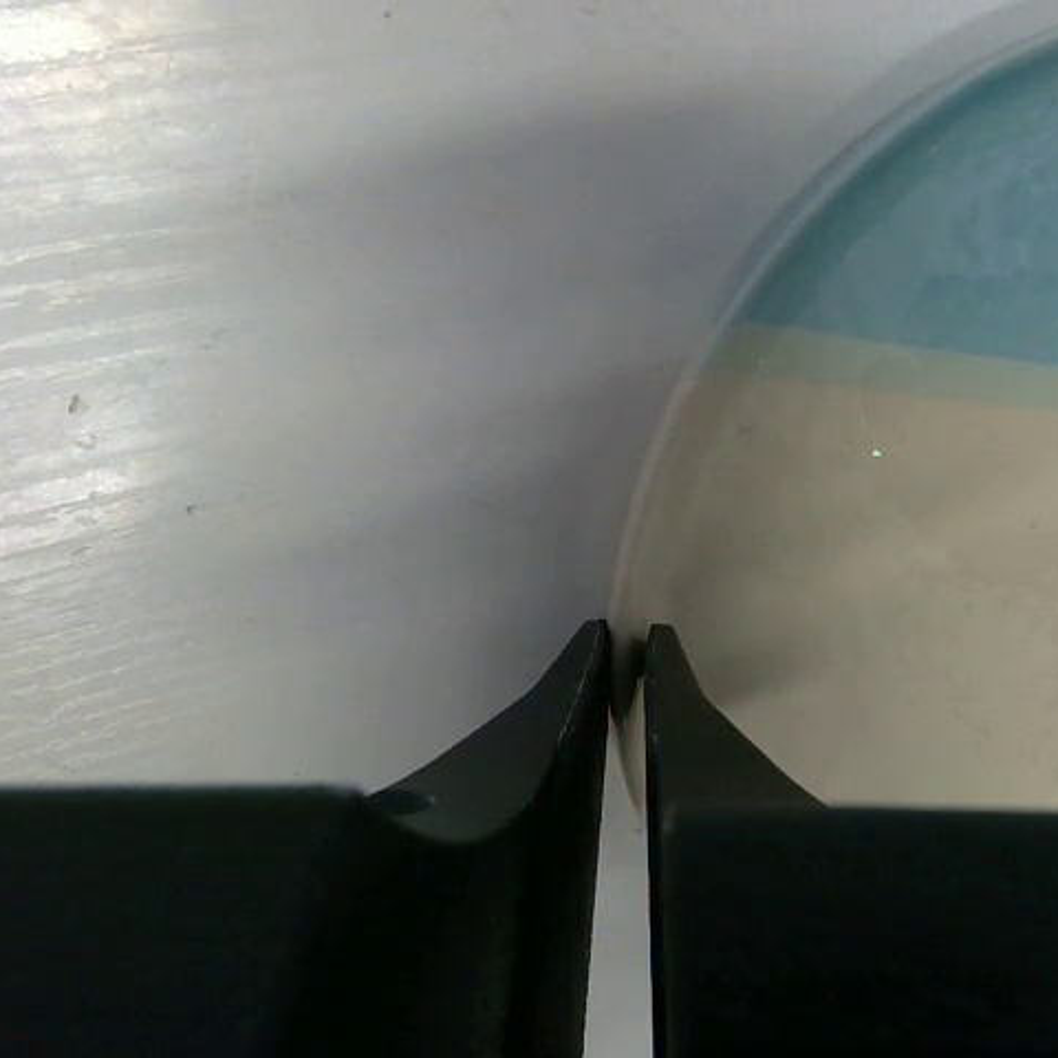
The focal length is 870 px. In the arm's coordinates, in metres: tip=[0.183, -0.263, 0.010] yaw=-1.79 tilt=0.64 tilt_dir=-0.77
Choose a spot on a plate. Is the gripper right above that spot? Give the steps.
Plate: pixel (979, 446)
Going straight down, the gripper lands at: (620, 630)
Offset right in the image ≈ 0.067 m
Offset up in the image ≈ 0.029 m
Image right, in the arm's axes = (cos(yaw), sin(yaw)) = (cos(-1.79), sin(-1.79)) = (-0.217, -0.976)
Image up, in the arm's axes = (-sin(yaw), cos(yaw)) = (0.976, -0.217)
Move = offset right * image right + offset up * image up = 0.067 * (-0.217, -0.976) + 0.029 * (0.976, -0.217) = (0.014, -0.072) m
Target = tip + move = (0.183, -0.263) + (0.014, -0.072) = (0.197, -0.335) m
Length of the move = sqrt(0.014^2 + (-0.072)^2) = 0.073 m
Lined up (within 0.02 m)? 0.073 >= 0.02, so no
